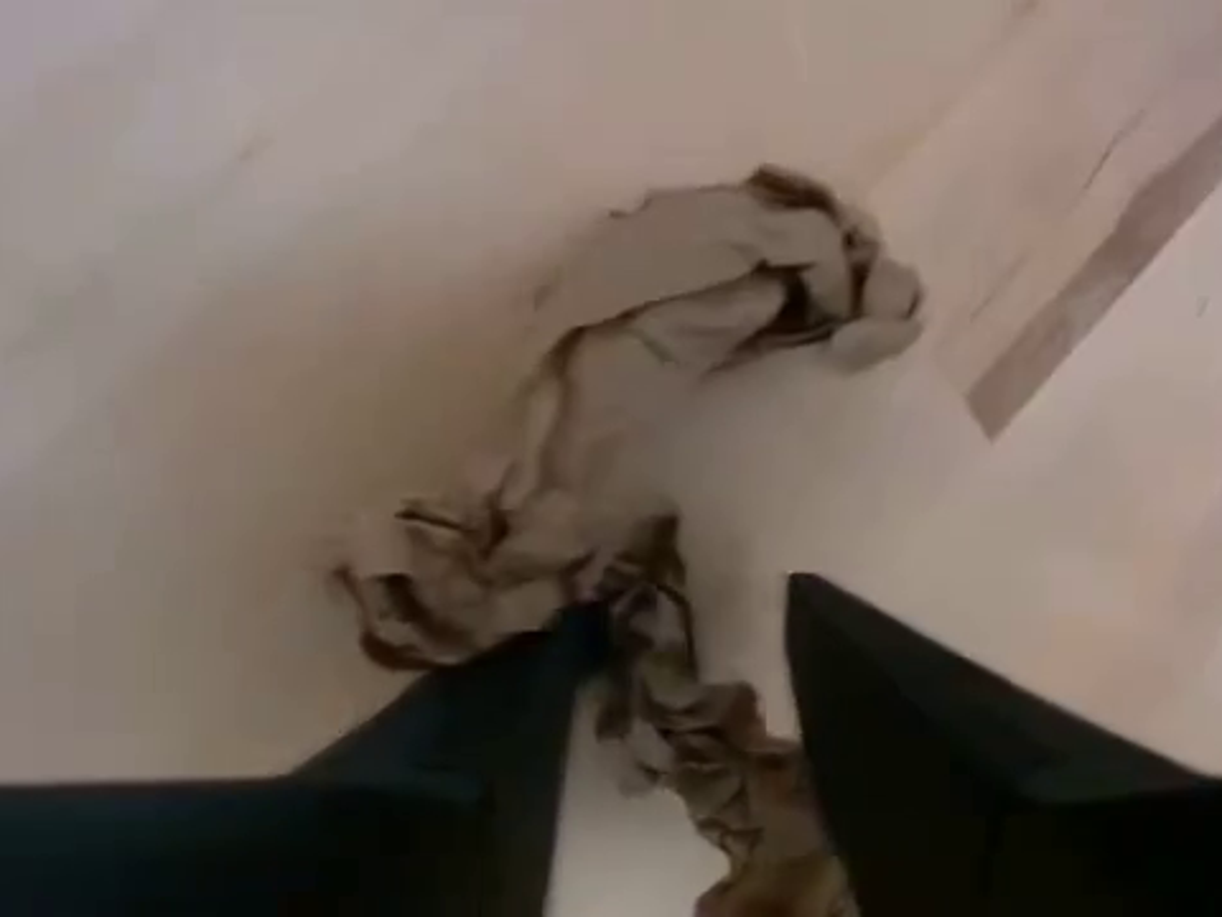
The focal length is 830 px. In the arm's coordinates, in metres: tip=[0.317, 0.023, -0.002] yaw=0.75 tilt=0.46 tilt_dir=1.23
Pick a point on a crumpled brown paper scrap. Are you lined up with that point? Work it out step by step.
Crumpled brown paper scrap: pixel (642, 419)
Going straight down, the gripper lands at: (686, 611)
Offset right in the picture ≈ -0.009 m
Offset up in the picture ≈ 0.027 m
Picture right, in the arm's axes = (cos(yaw), sin(yaw)) = (cos(0.75), sin(0.75)) = (0.732, 0.682)
Picture up, in the arm's axes = (-sin(yaw), cos(yaw)) = (-0.682, 0.732)
Move = offset right × picture right + offset up × picture up = -0.009 × (0.732, 0.682) + 0.027 × (-0.682, 0.732) = (-0.025, 0.014) m
Target = tip + move = (0.317, 0.023) + (-0.025, 0.014) = (0.292, 0.037) m
Distance to move = √((-0.025)² + 0.014²) = 0.029 m
Lined up (within 0.02 m)? 0.029 ≥ 0.02, so no
